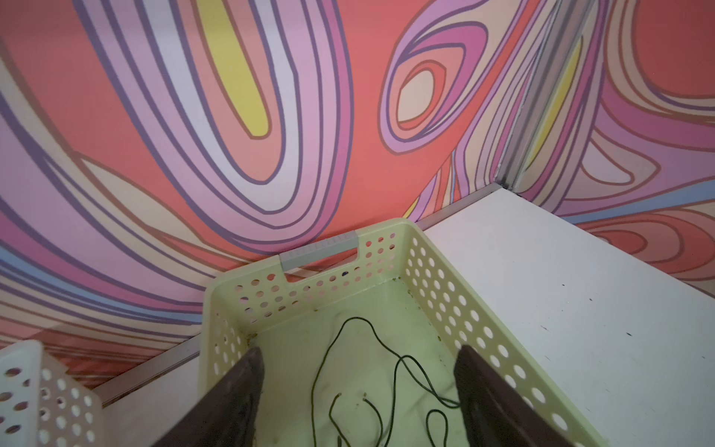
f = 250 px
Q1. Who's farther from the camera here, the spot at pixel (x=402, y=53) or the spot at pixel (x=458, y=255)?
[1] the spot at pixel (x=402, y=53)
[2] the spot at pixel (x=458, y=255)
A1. [2]

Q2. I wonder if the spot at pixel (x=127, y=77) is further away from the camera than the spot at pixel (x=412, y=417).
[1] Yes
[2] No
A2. [2]

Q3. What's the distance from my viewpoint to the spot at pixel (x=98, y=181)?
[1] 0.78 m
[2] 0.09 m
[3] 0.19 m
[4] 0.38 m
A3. [3]

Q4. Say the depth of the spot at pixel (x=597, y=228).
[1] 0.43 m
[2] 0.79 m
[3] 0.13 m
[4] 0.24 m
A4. [1]

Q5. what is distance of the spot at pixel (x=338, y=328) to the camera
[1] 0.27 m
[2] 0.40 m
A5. [1]

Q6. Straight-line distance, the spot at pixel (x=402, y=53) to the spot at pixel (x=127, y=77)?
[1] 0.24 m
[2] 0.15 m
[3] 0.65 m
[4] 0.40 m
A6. [1]

